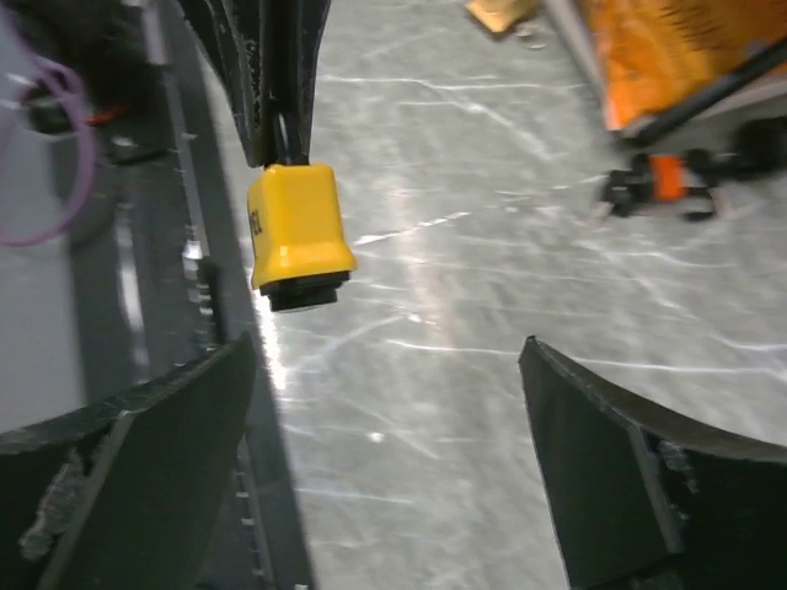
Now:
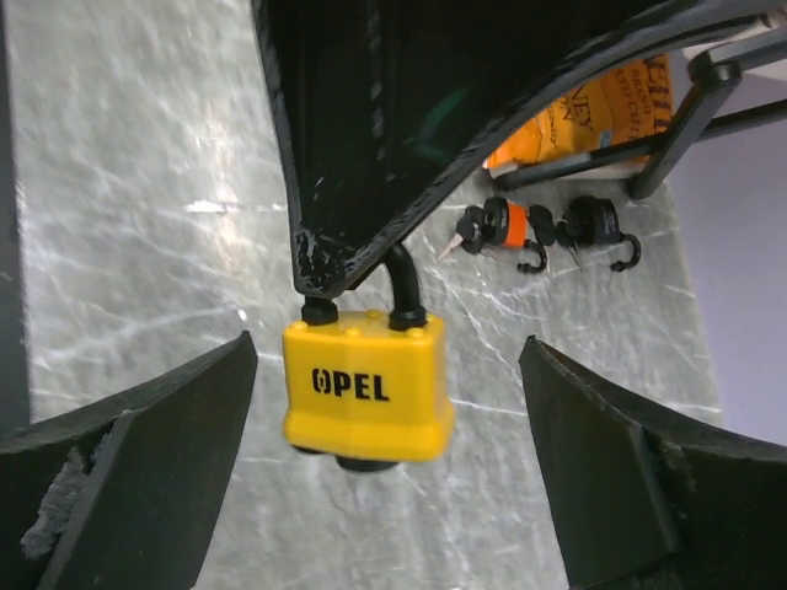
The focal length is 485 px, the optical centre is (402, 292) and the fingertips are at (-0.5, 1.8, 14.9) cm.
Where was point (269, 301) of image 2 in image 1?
[434, 303]
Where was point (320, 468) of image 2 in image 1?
[510, 444]
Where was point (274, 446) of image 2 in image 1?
[465, 427]
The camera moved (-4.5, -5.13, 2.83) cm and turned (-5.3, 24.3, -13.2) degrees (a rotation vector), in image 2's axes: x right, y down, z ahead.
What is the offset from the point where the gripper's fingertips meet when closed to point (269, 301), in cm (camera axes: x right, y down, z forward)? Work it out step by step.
Same point in image 1: (434, 303)
Lens distortion: small
Corrected for the turn = (434, 303) rotated by (5.3, -24.3, 13.2) degrees = (224, 239)
Disparity in y = 239 - 301 = -62 px
Pixels from centre = 239 - 292 = -53 px
Depth = (focal length * move down - pixels from centre * move ahead) / disparity = (485 * (-5.13) - (-53) * 2.83) / (-62) = (-2488.05 - (-149.99)) / (-62) = -2338.06 / (-62) = 37.7 cm
Right of the camera = (x - centre x) * depth / focal length = (269 - 402) * 37.7 / 485 = -10.3 cm
Down from the camera = (y - centre y) * depth / focal length = (301 - 292) * 37.7 / 485 = 0.7 cm
Offset = (right, down, depth) - fingertips = (-10.3, 0.7, 37.7) - (-0.5, 1.8, 14.9) = (-9.8, -1.1, 22.8) cm
If I closed now, would that point be between the fingertips? no
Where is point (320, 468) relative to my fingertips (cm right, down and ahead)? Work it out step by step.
Same point in image 1: (510, 444)
Lens distortion: small
Corrected for the turn = (510, 444) rotated by (5.3, -24.3, 13.2) degrees = (270, 394)
Disparity in y = 394 - 468 = -74 px
Pixels from centre = 394 - 292 = 102 px
Depth = (focal length * move down - pixels from centre * move ahead) / disparity = (485 * (-5.13) - 102 * 2.83) / (-74) = (-2488.05 - 288.66) / (-74) = -2776.71 / (-74) = 37.5 cm
Right of the camera ~ -6.4 cm
Down from the camera ~ 13.8 cm
Offset = (right, down, depth) - fingertips = (-6.4, 13.8, 37.5) - (-0.5, 1.8, 14.9) = (-5.9, 12.0, 22.6) cm
If I closed now, would that point be between the fingertips? no
